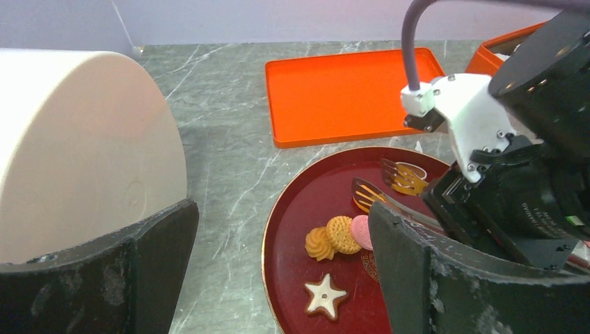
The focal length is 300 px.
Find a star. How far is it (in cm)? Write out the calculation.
Location: (326, 295)
Endpoints: (320, 312), (330, 275)
Apparent size = √((330 − 320)² + (312 − 275)²) = 38 px
Actual size ≈ 3.9 cm
Depth = focal length × actual size ÷ apparent size = 300 × 3.9 ÷ 38 = 30.8 cm
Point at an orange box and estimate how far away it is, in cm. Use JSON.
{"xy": [486, 62], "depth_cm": 49.9}
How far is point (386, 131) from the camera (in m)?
0.463
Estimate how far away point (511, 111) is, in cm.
14.5
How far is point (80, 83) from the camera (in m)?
0.189
